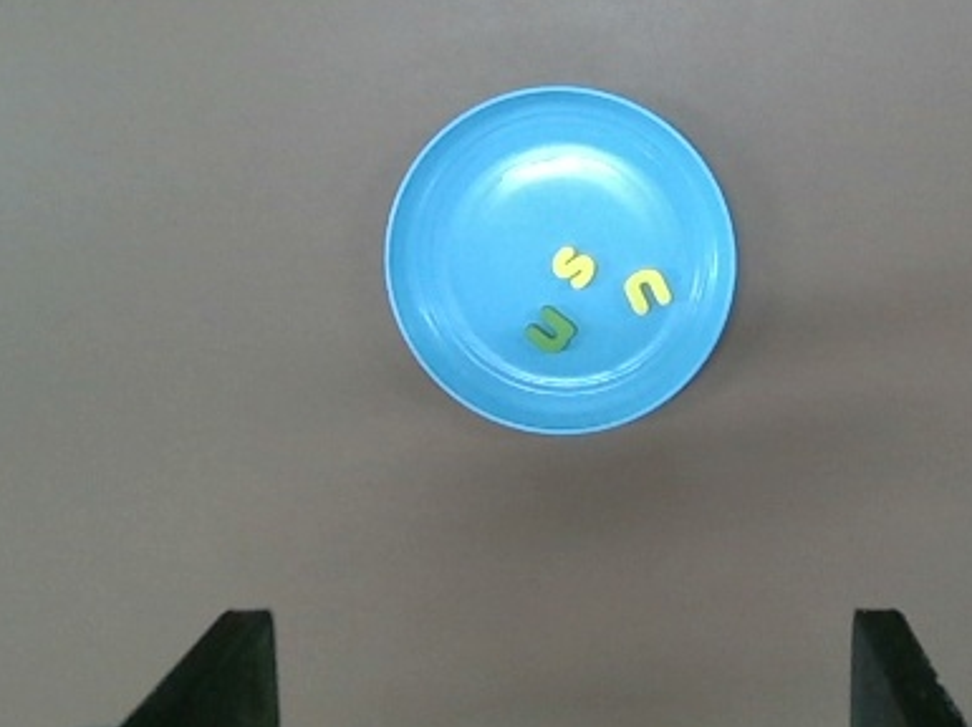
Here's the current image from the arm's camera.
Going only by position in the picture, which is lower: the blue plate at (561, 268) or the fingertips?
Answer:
In the picture, the fingertips appear lower than the blue plate at (561, 268).
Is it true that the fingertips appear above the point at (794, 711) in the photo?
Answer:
Yes.
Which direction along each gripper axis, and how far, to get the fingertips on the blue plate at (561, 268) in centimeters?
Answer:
Approximately 2.9 cm left, 2.2 cm up and 40.6 cm forward.
